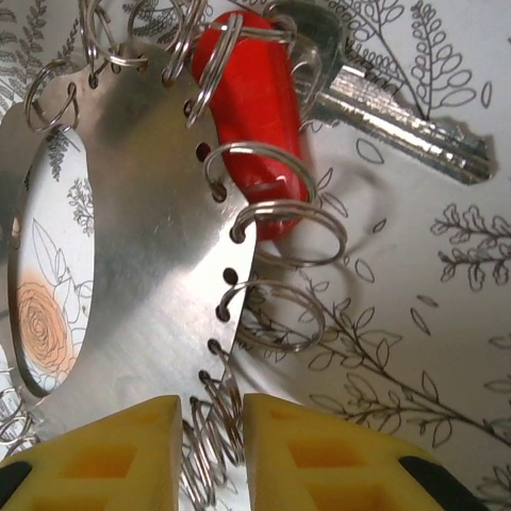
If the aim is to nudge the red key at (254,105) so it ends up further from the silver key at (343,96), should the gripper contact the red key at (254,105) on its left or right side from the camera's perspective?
right
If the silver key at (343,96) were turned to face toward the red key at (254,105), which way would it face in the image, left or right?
left
